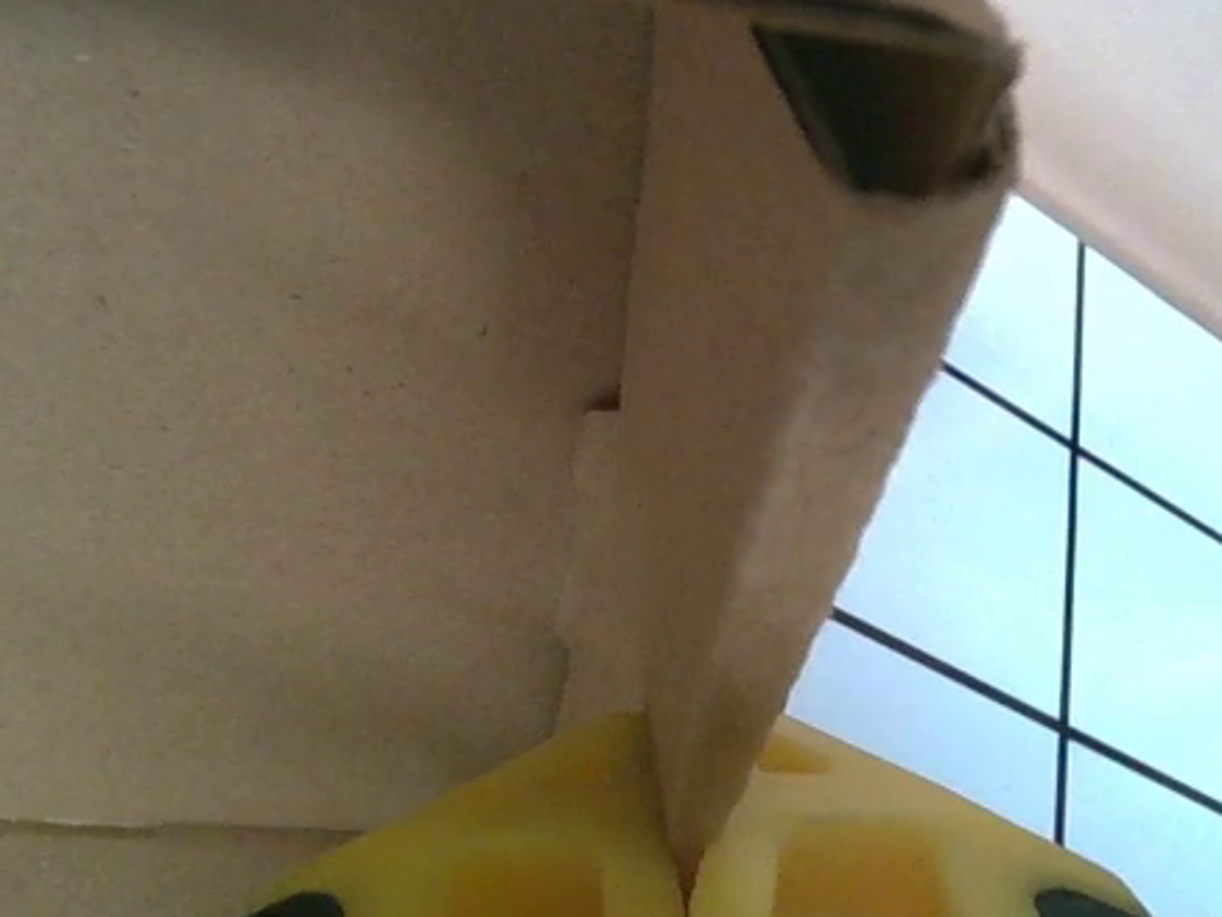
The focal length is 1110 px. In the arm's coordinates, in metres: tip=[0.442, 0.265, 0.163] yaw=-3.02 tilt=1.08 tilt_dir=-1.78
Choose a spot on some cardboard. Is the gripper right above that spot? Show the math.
Cardboard: pixel (297, 104)
Spot straight below the gripper: (273, 902)
Gap right in the picture ~ -0.041 m (measured in the arm's xy plane; from this camera angle, the point appears right of the landing spot)
Gap up in the picture ~ 0.050 m
Picture right, in the arm's axes = (cos(yaw), sin(yaw)) = (cos(-3.02), sin(-3.02)) = (-0.993, -0.121)
Picture up, in the arm's axes = (-sin(yaw), cos(yaw)) = (0.121, -0.993)
Move = gap right * picture right + gap up * picture up = -0.041 * (-0.993, -0.121) + 0.050 * (0.121, -0.993) = (0.047, -0.045) m
New position = tip + move = (0.442, 0.265) + (0.047, -0.045) = (0.489, 0.220) m
Length of the move = sqrt(0.047**2 + (-0.045)**2) = 0.065 m
Lined up (within 0.02 m)? 0.065 >= 0.02, so no
